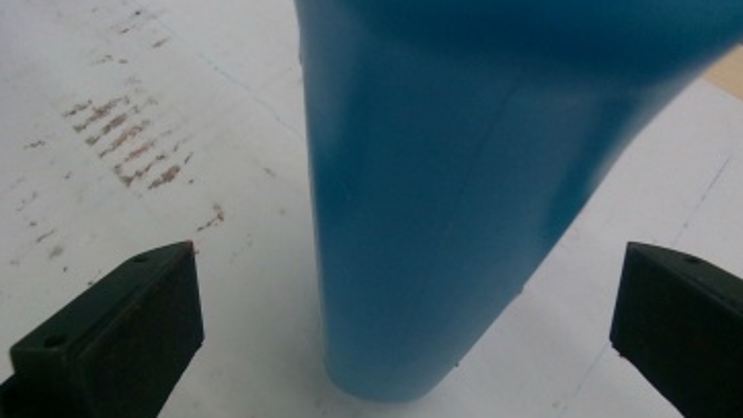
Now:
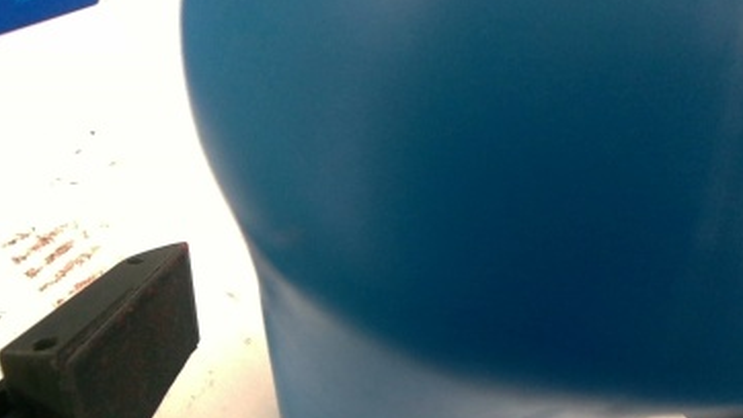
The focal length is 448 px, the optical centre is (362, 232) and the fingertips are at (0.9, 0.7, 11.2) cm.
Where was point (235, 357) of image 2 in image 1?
[269, 226]
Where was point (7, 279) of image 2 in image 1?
[71, 145]
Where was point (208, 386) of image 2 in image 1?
[247, 246]
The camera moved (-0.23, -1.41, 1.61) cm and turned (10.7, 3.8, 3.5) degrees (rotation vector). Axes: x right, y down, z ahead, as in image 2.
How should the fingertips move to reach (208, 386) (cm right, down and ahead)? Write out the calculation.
In image 1: (247, 246)
Lens distortion: small
With the camera's turn undone = (247, 246) rotated by (-10.7, -3.8, -3.5) degrees = (215, 341)
Parallax in y = 341 - 386 = -45 px
Pixels from centre = 341 - 232 = 109 px
Depth = (focal length * move down - pixels from centre * move ahead) / parallax = (448 * (-1.41) - 109 * 1.61) / (-45) = (-631.68 - 175.49) / (-45) = -807.17 / (-45) = 17.9 cm
Right of the camera = (x - centre x) * depth / focal length = (208 - 362) * 17.9 / 448 = -6.2 cm
Down from the camera = (y - centre y) * depth / focal length = (386 - 232) * 17.9 / 448 = 6.2 cm
From the fingertips = (right, down, depth) - fingertips = (-6.2, 6.2, 17.9) - (0.9, 0.7, 11.2) = (-7.1, 5.5, 6.7) cm
Is that point where the fingertips would close? no
